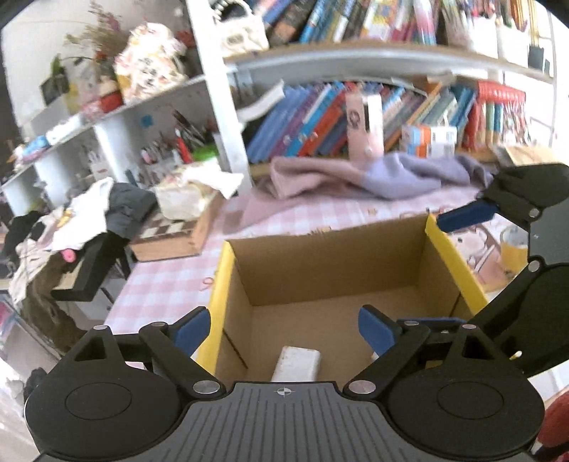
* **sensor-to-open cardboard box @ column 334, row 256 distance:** 297 mm
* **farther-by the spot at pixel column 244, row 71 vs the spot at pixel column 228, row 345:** 435 mm
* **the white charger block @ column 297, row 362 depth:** 253 mm
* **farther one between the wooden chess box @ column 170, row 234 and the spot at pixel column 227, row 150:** the spot at pixel column 227, row 150
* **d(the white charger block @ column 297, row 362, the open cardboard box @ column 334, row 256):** 124 mm
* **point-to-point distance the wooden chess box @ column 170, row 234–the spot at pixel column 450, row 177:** 600 mm
